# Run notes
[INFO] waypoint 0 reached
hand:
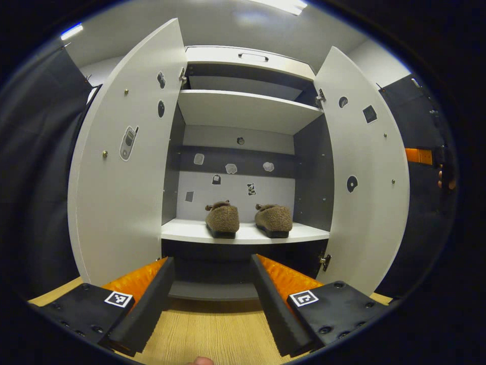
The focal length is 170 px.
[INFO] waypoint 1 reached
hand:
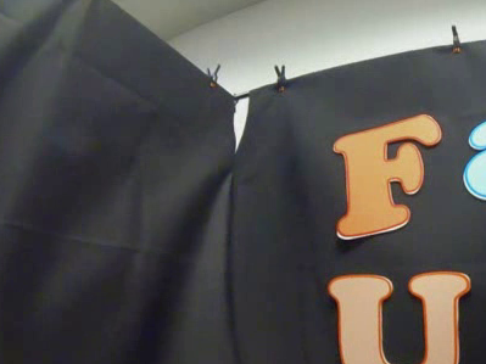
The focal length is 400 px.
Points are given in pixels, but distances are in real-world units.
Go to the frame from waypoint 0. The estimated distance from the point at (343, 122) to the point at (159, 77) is 48.0 cm.
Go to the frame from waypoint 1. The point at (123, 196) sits 74.3 cm from the camera.
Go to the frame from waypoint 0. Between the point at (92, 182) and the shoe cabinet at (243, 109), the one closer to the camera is the point at (92, 182).
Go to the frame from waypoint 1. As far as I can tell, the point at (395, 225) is 75.3 cm from the camera.
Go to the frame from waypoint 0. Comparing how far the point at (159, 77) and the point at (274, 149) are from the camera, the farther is the point at (274, 149).
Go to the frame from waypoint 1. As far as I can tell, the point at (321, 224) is 86.4 cm from the camera.
